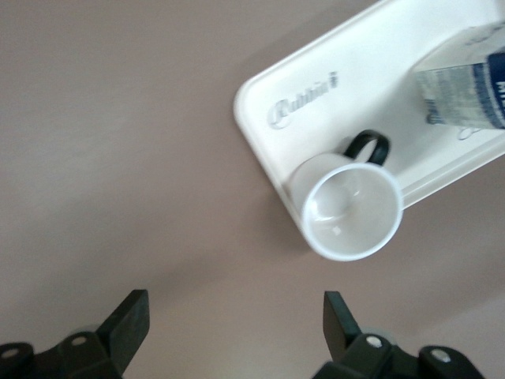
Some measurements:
1. Which way — right or left — should the gripper move to back off from the tray located at (346, 84)? Return JSON.
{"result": "left"}
2. so is the cup more than 10 cm from the fingertips in a straight line or what? Return JSON.
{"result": true}
3. Would advancing the gripper 30 cm along its pointing direction leave the fingertips short of the point level with the tray located at (346, 84)? Return JSON.
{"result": false}
4. Please state whether the tray located at (346, 84) is down or up from the cup in the image frame. Return JSON.
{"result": "up"}
